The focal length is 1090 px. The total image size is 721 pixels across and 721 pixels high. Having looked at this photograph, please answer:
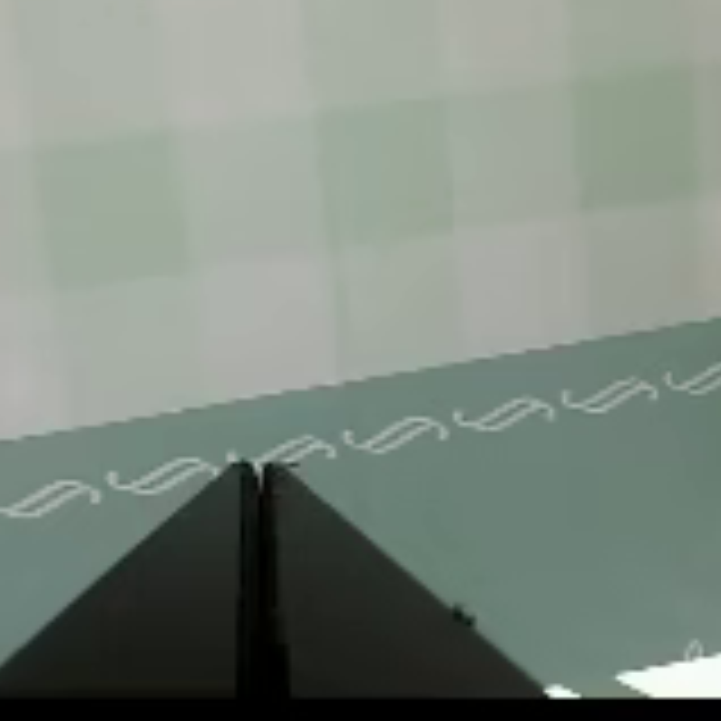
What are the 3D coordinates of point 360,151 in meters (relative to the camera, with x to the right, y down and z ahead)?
(0.000, -0.060, 0.310)

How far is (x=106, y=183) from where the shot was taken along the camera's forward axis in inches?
11.52

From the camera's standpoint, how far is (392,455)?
0.33 m

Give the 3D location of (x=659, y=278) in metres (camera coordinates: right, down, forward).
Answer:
(0.092, -0.025, 0.343)

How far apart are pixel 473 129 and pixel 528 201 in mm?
27

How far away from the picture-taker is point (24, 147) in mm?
285

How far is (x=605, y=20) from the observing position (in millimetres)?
323

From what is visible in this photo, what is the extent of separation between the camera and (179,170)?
0.30m

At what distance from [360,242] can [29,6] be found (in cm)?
11.1

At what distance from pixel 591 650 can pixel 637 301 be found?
0.11 m

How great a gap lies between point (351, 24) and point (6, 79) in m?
0.10

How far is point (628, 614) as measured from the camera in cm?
36.3

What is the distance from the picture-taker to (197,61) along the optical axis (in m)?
0.29

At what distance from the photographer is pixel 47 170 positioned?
288 mm

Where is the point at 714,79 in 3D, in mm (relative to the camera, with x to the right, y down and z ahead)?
(106, -85, 336)

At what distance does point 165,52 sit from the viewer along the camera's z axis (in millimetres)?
290

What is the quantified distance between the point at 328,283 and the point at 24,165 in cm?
9.1

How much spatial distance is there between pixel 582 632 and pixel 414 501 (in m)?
0.07
